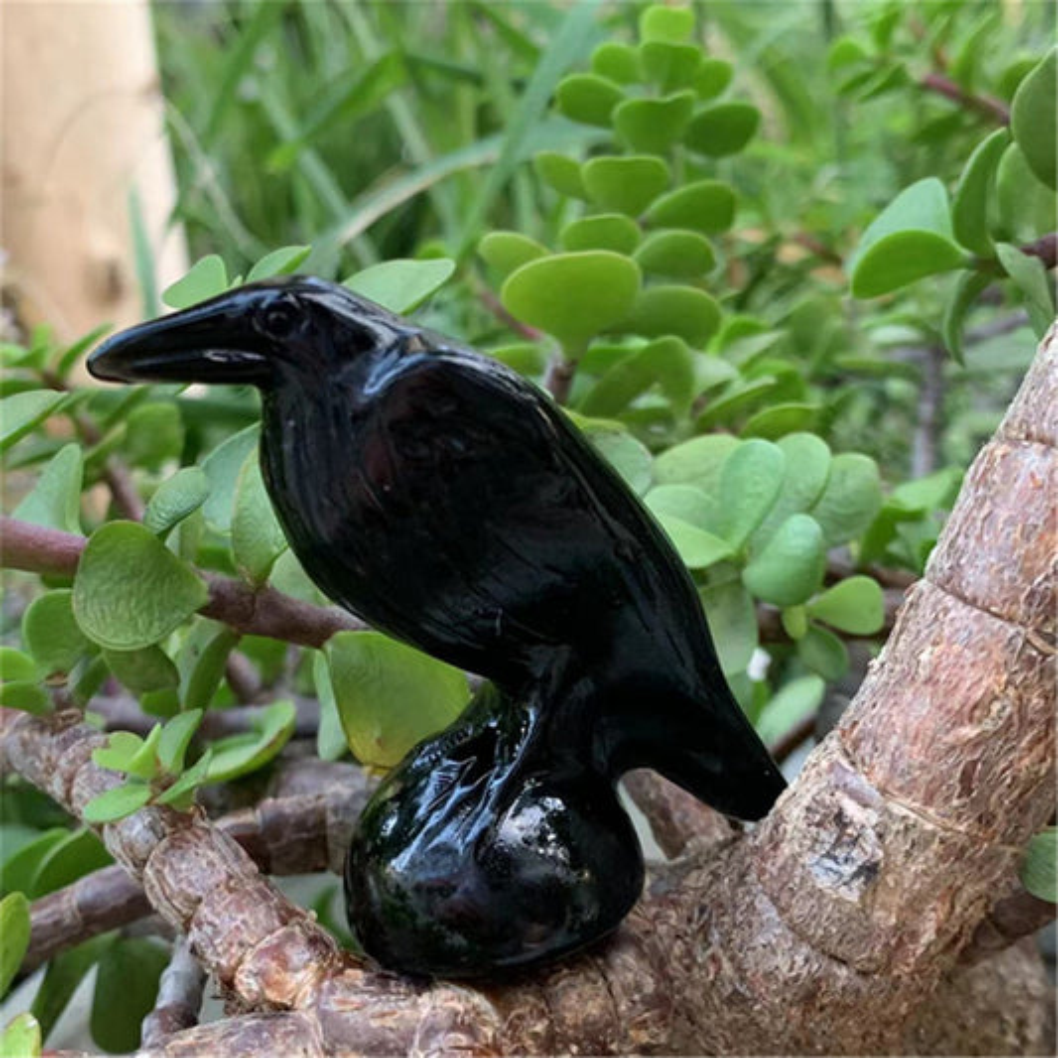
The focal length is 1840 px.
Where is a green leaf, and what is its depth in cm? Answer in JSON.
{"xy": [390, 695], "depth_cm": 15.8}
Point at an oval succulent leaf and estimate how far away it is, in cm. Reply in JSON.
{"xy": [572, 294], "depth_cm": 17.3}
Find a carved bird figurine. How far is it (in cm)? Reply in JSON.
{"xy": [483, 600], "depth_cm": 13.9}
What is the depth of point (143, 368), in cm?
13.8
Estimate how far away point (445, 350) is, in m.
0.14
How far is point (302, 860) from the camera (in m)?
0.18
